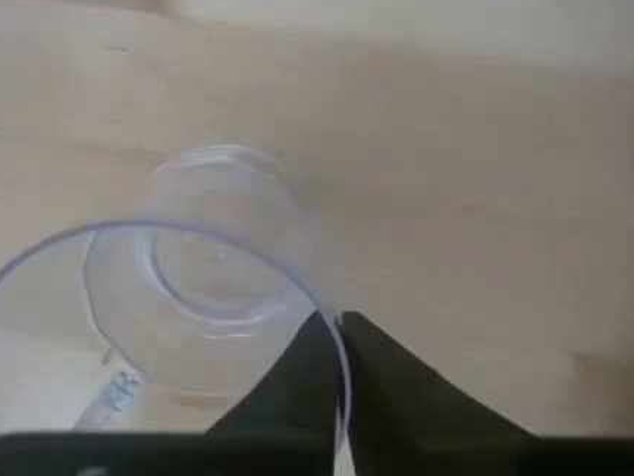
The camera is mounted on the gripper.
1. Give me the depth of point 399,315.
18.8cm from the camera.
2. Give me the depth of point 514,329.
18.3cm from the camera.
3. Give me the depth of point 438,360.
19.2cm from the camera.
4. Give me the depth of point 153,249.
19.2cm from the camera.
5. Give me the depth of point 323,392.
6.5cm from the camera.
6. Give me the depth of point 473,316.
18.3cm from the camera.
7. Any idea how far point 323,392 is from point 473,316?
13.2cm
